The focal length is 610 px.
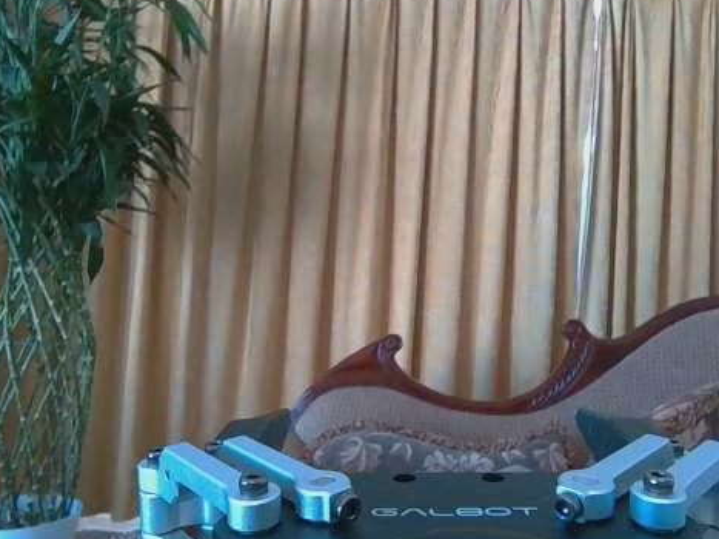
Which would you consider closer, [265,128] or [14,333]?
[14,333]

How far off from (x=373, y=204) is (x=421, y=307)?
44.9cm

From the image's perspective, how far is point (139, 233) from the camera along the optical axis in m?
2.457

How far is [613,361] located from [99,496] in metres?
2.004

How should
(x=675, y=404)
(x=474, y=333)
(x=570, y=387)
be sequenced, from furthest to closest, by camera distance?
1. (x=474, y=333)
2. (x=570, y=387)
3. (x=675, y=404)

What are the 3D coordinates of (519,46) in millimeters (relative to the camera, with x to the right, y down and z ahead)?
(640, -887, 2378)

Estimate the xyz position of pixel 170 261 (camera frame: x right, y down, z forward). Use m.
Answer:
(-0.746, -0.032, 2.460)

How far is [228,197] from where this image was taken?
2451 millimetres

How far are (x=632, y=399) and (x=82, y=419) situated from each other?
5.287ft

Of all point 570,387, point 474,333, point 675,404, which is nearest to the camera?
point 675,404

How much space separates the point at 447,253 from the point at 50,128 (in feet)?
4.536

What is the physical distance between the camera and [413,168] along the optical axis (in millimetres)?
2385

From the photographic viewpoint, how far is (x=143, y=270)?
244.2 centimetres

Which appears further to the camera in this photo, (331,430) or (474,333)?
(474,333)

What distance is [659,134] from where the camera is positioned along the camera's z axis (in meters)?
2.333

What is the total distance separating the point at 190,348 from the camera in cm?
241.4

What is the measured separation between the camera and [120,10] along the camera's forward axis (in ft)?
6.197

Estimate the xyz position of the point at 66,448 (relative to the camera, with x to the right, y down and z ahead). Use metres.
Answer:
(-0.850, 0.525, 1.813)

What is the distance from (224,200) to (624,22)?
5.760ft

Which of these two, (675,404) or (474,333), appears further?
(474,333)

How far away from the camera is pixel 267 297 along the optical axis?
2436mm

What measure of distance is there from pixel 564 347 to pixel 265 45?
168.3 centimetres

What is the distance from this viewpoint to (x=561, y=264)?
2303mm
